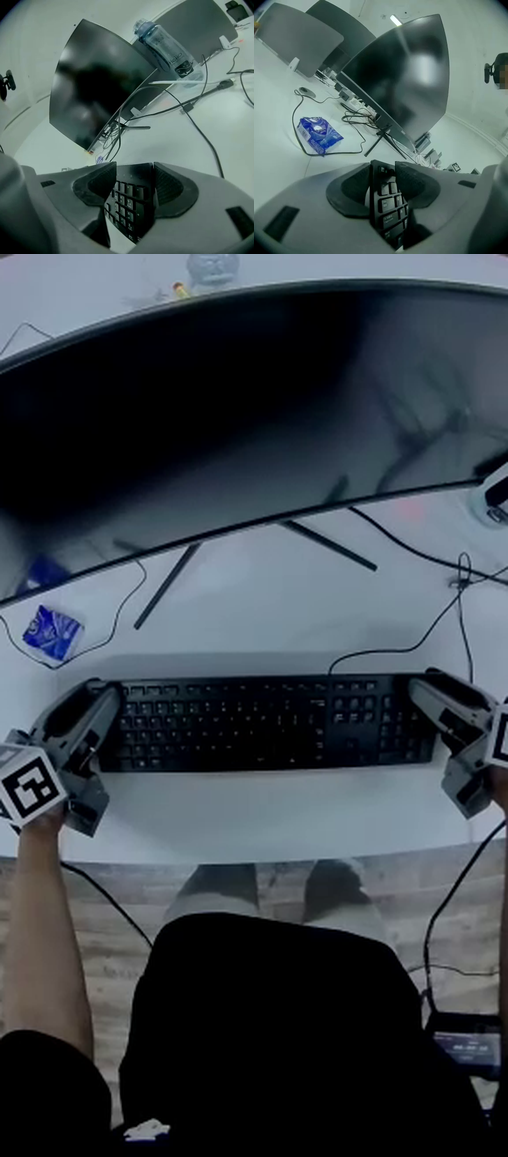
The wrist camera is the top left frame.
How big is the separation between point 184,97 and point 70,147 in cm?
251.6

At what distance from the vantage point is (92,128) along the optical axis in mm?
375

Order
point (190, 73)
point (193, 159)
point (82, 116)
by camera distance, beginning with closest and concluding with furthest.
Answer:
point (193, 159), point (190, 73), point (82, 116)

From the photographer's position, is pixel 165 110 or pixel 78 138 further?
pixel 78 138

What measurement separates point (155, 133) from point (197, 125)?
0.360 feet

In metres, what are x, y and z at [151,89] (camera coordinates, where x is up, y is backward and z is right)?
(0.180, -0.318, 0.113)

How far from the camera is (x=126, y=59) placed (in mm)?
191

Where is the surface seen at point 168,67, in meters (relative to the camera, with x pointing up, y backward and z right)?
(0.174, -0.161, 0.117)

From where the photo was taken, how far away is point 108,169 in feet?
0.258

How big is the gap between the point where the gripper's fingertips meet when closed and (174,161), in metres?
0.073

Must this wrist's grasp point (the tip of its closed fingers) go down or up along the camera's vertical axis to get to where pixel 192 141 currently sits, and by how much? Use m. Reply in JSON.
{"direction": "up", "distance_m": 0.028}

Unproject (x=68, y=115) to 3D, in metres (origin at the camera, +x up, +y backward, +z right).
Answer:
(0.058, -0.353, -0.318)

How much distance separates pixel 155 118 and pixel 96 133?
0.996 ft

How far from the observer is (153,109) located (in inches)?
12.05

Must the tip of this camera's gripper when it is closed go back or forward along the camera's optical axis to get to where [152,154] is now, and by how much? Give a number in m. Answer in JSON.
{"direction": "forward", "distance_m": 0.050}

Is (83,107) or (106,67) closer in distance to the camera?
(106,67)

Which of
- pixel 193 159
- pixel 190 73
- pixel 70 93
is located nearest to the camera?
pixel 193 159

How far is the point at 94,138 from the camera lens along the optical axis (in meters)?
0.417

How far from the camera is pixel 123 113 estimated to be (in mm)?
461

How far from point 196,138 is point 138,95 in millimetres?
328

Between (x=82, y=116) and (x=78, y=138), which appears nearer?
(x=82, y=116)

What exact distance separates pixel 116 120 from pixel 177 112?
32.9 cm

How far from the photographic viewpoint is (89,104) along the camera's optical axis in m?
0.301

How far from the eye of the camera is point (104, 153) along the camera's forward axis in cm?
54.5

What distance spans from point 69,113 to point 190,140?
1.580 ft

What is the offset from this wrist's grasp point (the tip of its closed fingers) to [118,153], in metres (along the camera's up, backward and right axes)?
(-0.067, -0.221, -0.045)

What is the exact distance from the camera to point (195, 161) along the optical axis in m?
0.074
